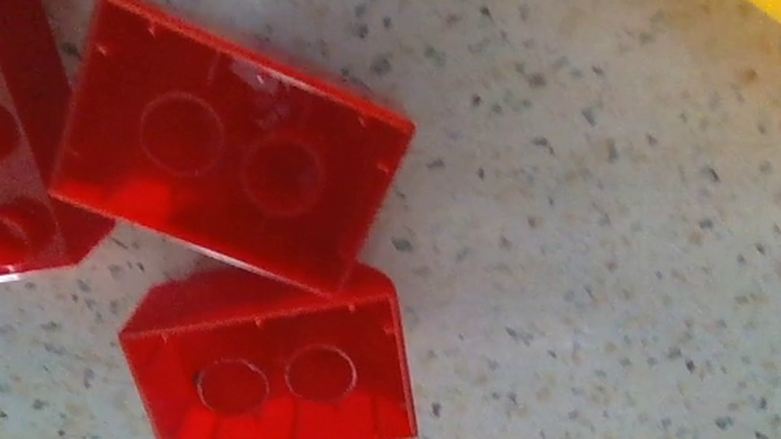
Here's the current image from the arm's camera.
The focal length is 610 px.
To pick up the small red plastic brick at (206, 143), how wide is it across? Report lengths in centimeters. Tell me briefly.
The small red plastic brick at (206, 143) is roughly 3.1 centimetres across.
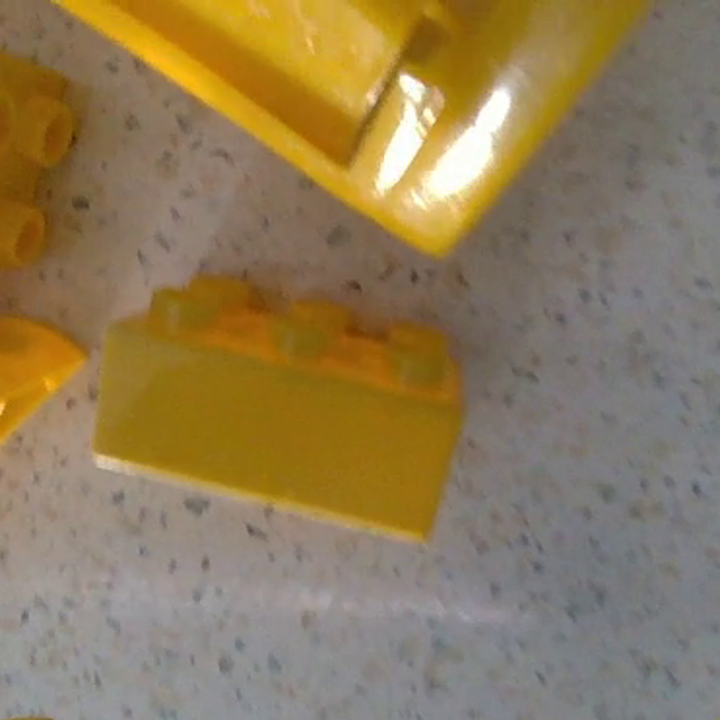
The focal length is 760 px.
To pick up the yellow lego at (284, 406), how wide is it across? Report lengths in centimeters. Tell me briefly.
The yellow lego at (284, 406) is roughly 4.7 centimetres across.
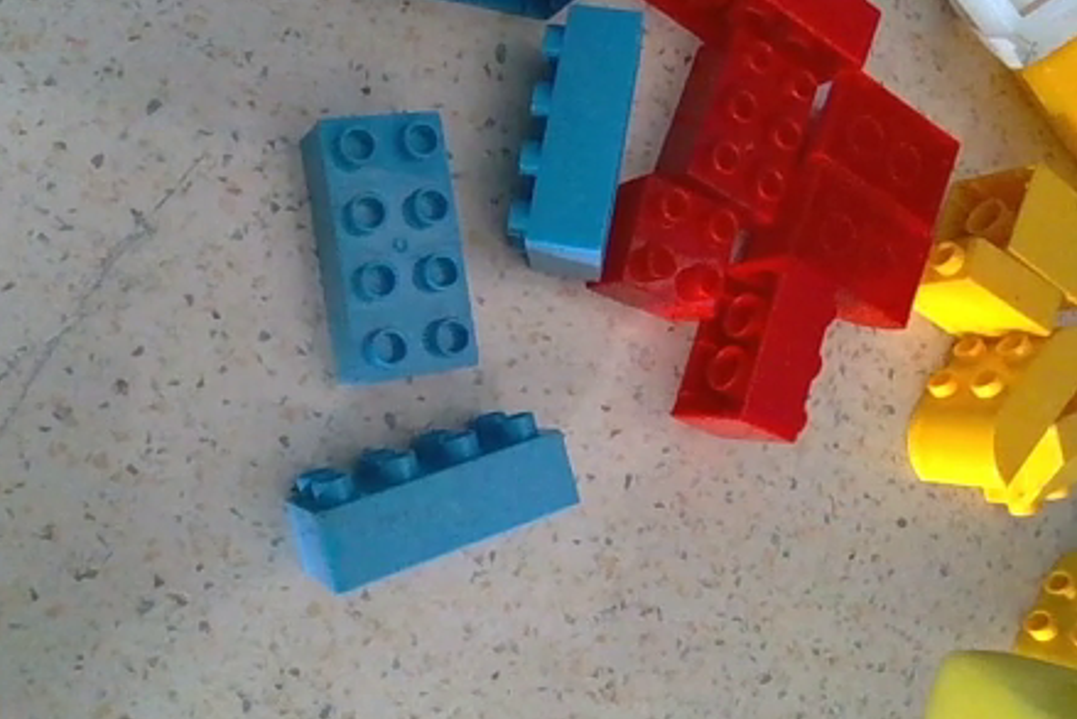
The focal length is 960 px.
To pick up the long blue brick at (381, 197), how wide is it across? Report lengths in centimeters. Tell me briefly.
The long blue brick at (381, 197) is roughly 3.5 centimetres across.
